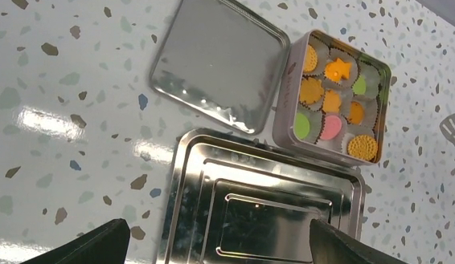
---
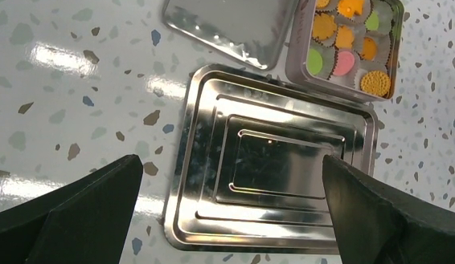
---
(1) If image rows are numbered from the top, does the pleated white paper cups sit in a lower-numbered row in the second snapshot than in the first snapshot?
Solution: Yes.
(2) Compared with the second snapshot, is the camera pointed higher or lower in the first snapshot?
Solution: Higher.
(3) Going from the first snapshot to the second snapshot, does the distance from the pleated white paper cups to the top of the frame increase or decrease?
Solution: Decrease.
